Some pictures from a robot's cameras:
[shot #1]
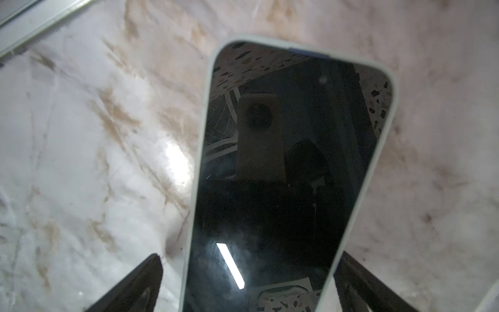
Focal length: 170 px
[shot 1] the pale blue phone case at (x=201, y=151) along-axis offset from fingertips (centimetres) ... 1.9
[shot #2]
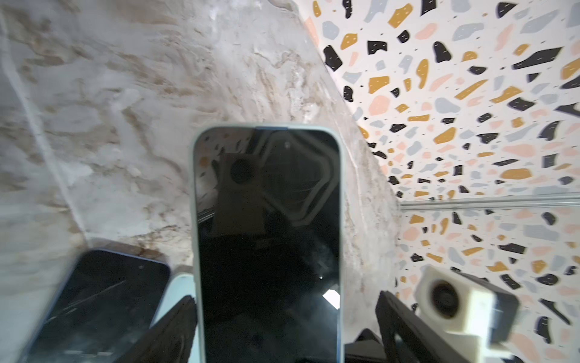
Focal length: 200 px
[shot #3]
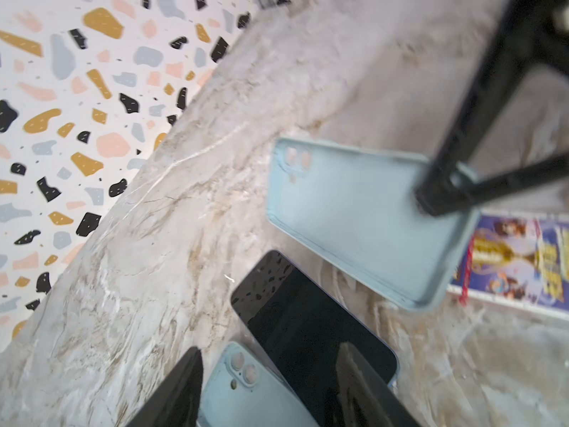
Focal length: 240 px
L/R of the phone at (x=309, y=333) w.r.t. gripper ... right
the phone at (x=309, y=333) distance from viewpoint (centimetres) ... 20.2
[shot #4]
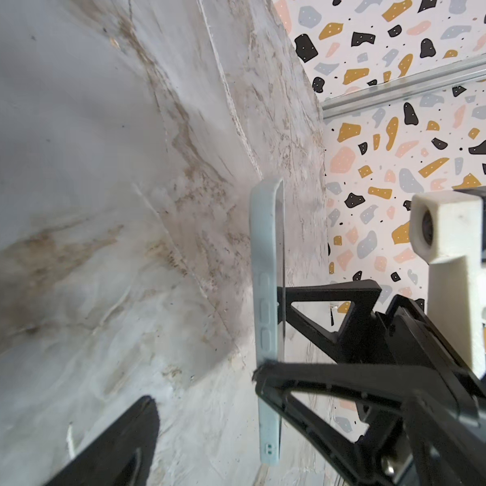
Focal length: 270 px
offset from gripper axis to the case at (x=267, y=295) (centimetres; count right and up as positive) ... [-0.5, 1.6]
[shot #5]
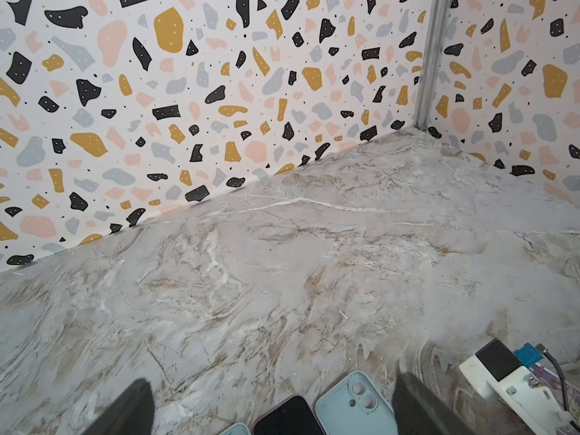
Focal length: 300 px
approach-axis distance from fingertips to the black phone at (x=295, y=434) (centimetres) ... 14.4
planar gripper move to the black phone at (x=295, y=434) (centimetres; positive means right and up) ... [2.9, -26.3]
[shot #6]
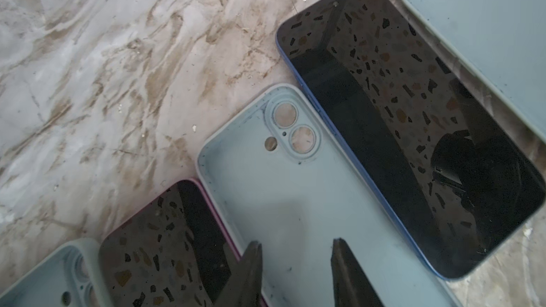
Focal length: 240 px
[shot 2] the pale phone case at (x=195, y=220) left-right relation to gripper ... left
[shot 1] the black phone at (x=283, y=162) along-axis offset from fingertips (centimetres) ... 1.1
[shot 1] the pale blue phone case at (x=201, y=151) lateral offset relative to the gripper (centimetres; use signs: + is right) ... -2.1
